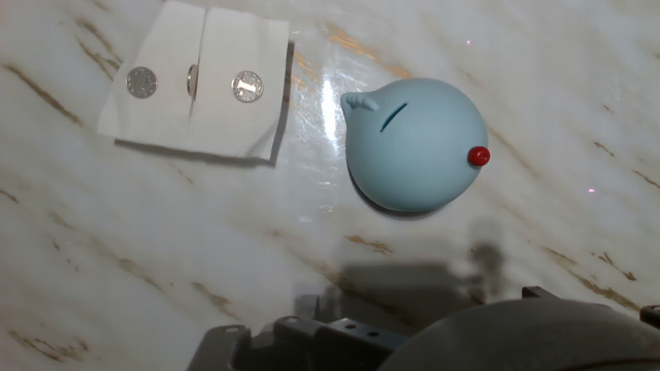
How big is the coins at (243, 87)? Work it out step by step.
Real size: about 2.5 cm
Edge pixels: (231, 87), (263, 87)
Size in pixels = 263 - 231 = 32 px
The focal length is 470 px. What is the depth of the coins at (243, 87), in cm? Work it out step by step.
Distance from the camera = focal length * real size / size in pixels = 470 * 2.5 / 32 = 36.7 cm
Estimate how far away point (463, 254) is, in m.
0.428
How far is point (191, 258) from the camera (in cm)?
42.9
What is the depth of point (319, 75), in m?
0.424
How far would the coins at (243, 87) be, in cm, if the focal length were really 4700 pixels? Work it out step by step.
Distance from the camera = focal length * real size / size in pixels = 4700 * 2.5 / 32 = 367.2 cm
